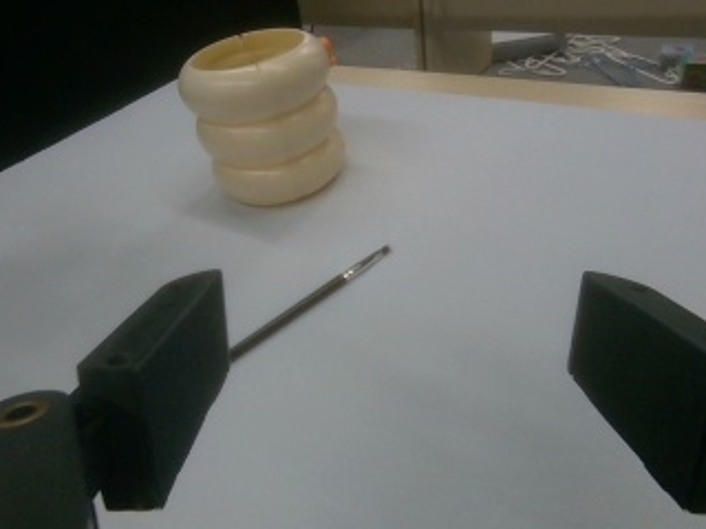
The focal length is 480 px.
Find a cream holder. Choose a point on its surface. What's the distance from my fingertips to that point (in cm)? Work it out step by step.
Where the fingertips would meet: pixel (392, 292), depth ≈ 11.2 cm
Cream holder: pixel (259, 98), depth ≈ 29.6 cm
Ahead = object depth − fingertip depth = 29.6 − 11.2 = 18.4 cm
Right of the fingertips ≈ -6.7 cm
Down from the fingertips ≈ -10.9 cm
Distance = √(ahead² + right² + down²) = √(18.4² + (-6.7)² + (-10.9)²) = 22.4 cm
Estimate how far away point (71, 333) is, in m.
0.282
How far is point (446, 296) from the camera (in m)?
0.260
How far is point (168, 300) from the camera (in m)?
0.083
